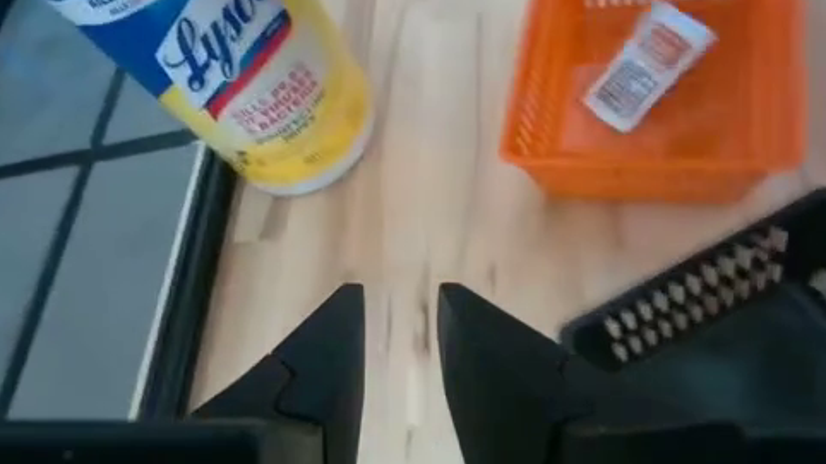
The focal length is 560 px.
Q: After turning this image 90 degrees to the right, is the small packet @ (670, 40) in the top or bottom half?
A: bottom
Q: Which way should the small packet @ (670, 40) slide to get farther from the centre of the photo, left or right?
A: right
